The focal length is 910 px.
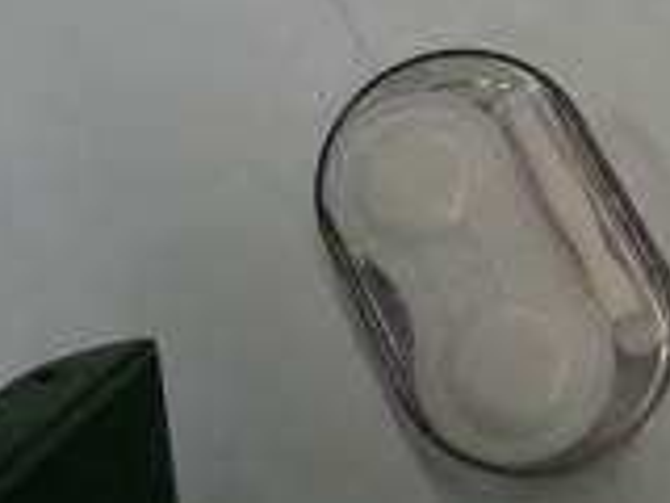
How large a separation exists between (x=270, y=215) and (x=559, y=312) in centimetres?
5.6

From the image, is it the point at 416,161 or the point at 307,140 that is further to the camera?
the point at 307,140

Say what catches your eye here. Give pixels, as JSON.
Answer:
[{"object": "small clear oval case", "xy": [496, 257]}]

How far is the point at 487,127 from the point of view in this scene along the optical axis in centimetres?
13.0

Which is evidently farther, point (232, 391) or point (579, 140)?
point (232, 391)

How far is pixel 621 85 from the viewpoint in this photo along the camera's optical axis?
14.3 cm

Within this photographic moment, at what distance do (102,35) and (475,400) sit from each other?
9.9 centimetres

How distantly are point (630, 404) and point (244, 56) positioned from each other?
0.089m

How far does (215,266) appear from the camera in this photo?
15.7cm

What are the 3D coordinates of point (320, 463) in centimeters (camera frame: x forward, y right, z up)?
(14.3, -0.2, -3.3)

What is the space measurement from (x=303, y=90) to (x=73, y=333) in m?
0.056

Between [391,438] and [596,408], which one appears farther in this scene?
[391,438]

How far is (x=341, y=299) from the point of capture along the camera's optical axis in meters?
0.149

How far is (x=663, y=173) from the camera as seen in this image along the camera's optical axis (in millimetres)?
137

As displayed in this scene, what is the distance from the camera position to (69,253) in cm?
16.6

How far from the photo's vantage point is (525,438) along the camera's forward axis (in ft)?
0.381

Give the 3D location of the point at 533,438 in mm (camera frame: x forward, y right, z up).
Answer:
(116, 26, -24)

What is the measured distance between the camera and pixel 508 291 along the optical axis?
0.403ft
